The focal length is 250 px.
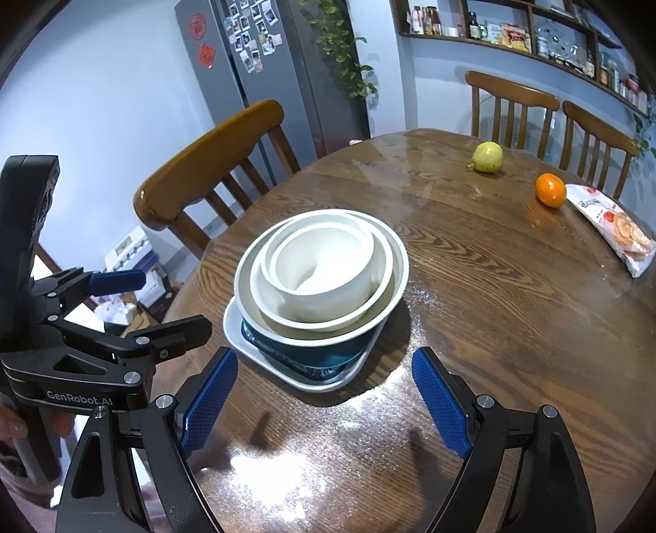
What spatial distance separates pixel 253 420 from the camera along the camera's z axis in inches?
7.63

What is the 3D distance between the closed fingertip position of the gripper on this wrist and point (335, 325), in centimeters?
3.5

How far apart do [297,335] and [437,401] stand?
109 millimetres

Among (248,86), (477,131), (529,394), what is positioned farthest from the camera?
(248,86)

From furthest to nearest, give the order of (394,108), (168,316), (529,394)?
(394,108) > (168,316) > (529,394)

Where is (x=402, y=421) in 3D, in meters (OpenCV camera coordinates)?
(0.060, 0.112, 0.173)

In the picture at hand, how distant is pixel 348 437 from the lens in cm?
17.3

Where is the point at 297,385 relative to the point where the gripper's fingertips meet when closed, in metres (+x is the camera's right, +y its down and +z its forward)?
(-0.023, 0.043, 0.052)

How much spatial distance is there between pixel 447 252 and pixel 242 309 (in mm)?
228

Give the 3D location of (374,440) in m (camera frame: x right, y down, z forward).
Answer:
(0.038, 0.125, 0.168)

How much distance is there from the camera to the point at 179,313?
0.289 m

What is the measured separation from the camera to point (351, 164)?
0.439 m

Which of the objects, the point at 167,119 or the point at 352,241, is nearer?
the point at 352,241

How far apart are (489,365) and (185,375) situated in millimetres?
303

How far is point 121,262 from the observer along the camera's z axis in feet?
3.547

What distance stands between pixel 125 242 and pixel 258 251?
1.513 metres

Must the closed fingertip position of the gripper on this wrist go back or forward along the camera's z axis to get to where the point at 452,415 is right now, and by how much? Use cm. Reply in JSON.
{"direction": "back", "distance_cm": 6.0}

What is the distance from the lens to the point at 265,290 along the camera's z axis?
7.78 inches

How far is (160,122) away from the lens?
108.1 cm

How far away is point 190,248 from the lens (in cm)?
36.5

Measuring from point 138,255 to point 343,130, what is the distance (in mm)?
1333

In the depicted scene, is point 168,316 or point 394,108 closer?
point 168,316

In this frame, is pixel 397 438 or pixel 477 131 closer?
pixel 397 438

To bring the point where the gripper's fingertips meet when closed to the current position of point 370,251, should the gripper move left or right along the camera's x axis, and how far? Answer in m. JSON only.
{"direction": "right", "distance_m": 0.030}

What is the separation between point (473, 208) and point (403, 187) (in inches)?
4.50

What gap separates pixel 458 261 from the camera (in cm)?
25.8

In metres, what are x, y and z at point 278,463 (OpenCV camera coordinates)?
(-0.039, 0.150, 0.167)
